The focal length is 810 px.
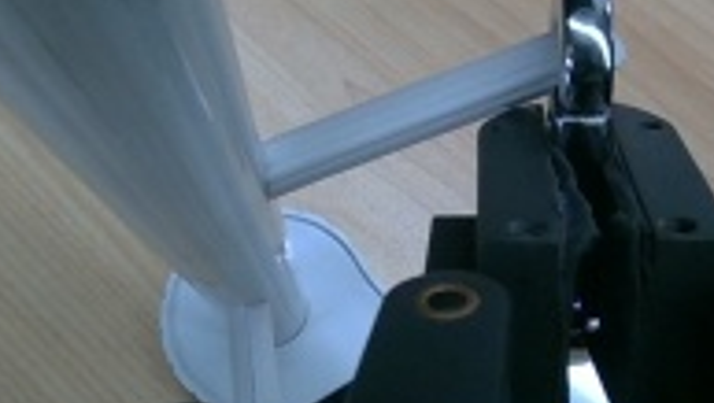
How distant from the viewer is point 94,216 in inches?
10.03

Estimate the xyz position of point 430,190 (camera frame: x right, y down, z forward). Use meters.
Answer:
(0.024, -0.004, 0.256)

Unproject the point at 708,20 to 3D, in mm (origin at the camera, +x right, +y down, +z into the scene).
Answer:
(128, -66, 274)

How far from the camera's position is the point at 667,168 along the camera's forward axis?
8.6cm

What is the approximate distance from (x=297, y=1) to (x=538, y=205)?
0.676ft

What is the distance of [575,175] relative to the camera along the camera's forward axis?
9.5 centimetres

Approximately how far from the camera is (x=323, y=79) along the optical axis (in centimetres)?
26.6

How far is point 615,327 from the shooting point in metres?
0.083

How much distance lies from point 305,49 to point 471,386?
0.715 ft

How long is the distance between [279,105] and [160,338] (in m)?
0.078

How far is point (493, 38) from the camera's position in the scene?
10.64 inches

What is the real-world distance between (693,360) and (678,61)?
21.9 centimetres

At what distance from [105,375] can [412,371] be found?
19.6cm

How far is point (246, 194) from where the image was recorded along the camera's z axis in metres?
0.111

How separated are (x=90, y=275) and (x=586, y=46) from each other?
19.4cm

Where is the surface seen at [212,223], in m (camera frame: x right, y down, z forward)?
(-0.018, 0.003, 0.112)

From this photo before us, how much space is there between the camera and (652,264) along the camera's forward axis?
7.5cm

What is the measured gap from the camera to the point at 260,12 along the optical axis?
0.893 feet
